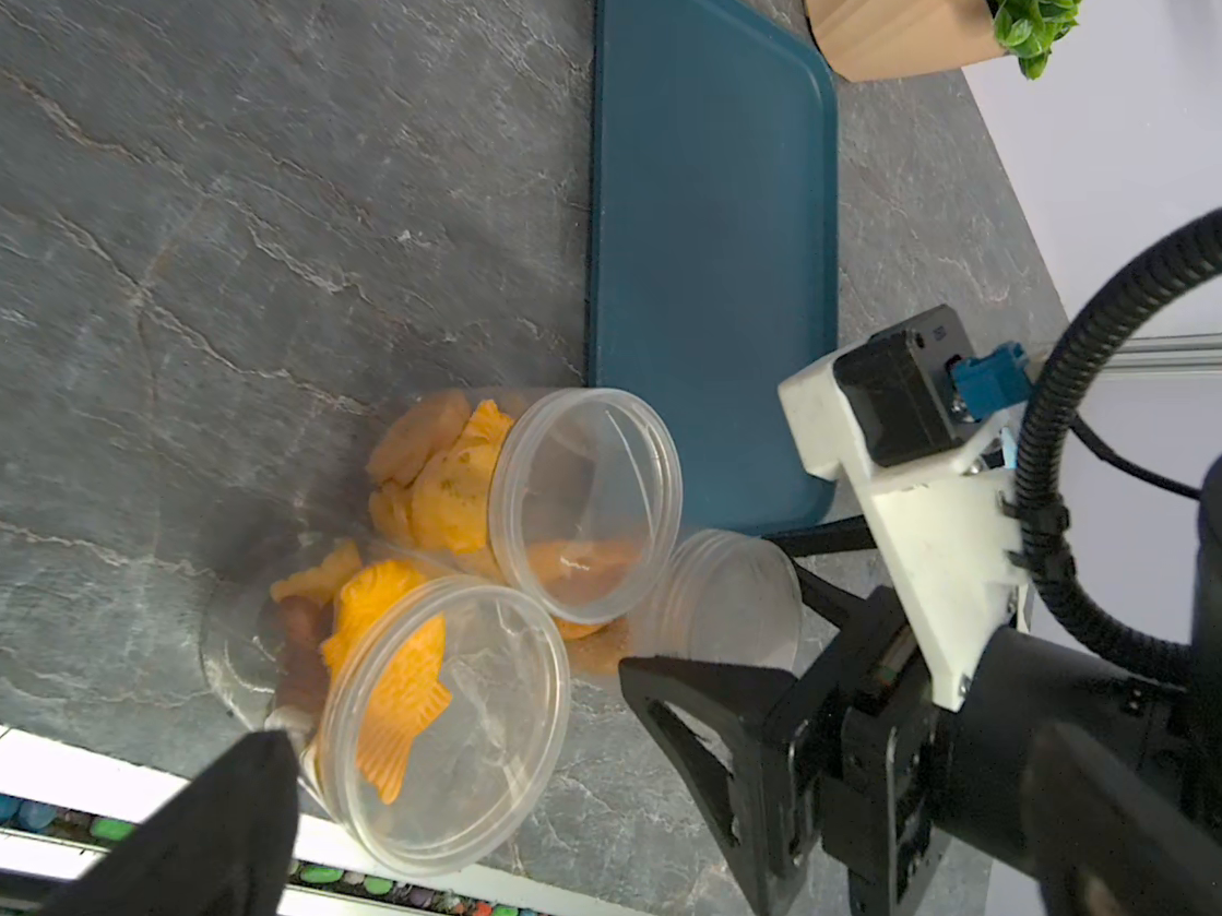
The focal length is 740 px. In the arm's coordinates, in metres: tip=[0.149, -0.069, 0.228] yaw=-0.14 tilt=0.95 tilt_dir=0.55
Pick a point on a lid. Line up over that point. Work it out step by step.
Lid: pixel (607, 549)
Spot straight below the gripper: (170, 558)
Error right in the image ≈ 0.081 m
Error up in the image ≈ 0.006 m
Image right, in the arm's axes = (cos(yaw), sin(yaw)) = (cos(-0.14), sin(-0.14)) = (0.990, -0.140)
Image up, in the arm's axes = (-sin(yaw), cos(yaw)) = (0.140, 0.990)
Move = error right * image right + error up * image up = 0.081 * (0.990, -0.140) + 0.006 * (0.140, 0.990) = (0.081, -0.005) m
New position = tip + move = (0.149, -0.069) + (0.081, -0.005) = (0.230, -0.074) m
Length of the move = sqrt(0.081^2 + (-0.005)^2) = 0.081 m
Lined up already (within 0.02 m)? 0.081 >= 0.02, so no
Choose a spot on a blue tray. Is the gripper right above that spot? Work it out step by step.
Blue tray: pixel (716, 99)
Spot straight below the gripper: (170, 558)
Error right in the image ≈ 0.269 m
Error up in the image ≈ 0.218 m
Image right, in the arm's axes = (cos(yaw), sin(yaw)) = (cos(-0.14), sin(-0.14)) = (0.990, -0.140)
Image up, in the arm's axes = (-sin(yaw), cos(yaw)) = (0.140, 0.990)
Move = error right * image right + error up * image up = 0.269 * (0.990, -0.140) + 0.218 * (0.140, 0.990) = (0.297, 0.178) m
New position = tip + move = (0.149, -0.069) + (0.297, 0.178) = (0.446, 0.109) m
Length of the move = sqrt(0.297^2 + 0.178^2) = 0.346 m
Lined up (within 0.02 m)? 0.346 >= 0.02, so no
